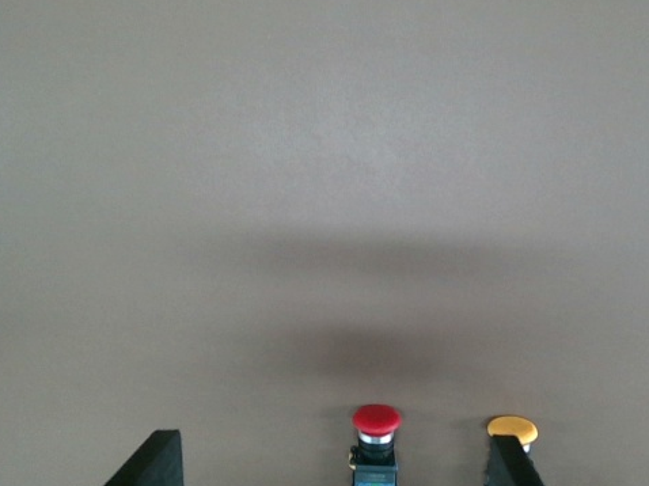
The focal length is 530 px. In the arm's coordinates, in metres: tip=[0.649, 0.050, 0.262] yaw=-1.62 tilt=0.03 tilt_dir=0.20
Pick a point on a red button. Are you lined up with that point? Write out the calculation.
Red button: pixel (375, 451)
Spot straight below the gripper: (361, 300)
Error right in the image: about 0.010 m
Error up in the image: about -0.117 m
Image right, in the arm's axes = (cos(yaw), sin(yaw)) = (cos(-1.62), sin(-1.62)) = (-0.049, -0.999)
Image up, in the arm's axes = (-sin(yaw), cos(yaw)) = (0.999, -0.049)
Move = error right * image right + error up * image up = 0.010 * (-0.049, -0.999) + (-0.117) * (0.999, -0.049) = (-0.117, -0.004) m
Goal = tip + move = (0.649, 0.050) + (-0.117, -0.004) = (0.532, 0.046) m
Length of the move = sqrt((-0.117)^2 + (-0.004)^2) = 0.117 m
Lined up (within 0.02 m)? 0.117 >= 0.02, so no
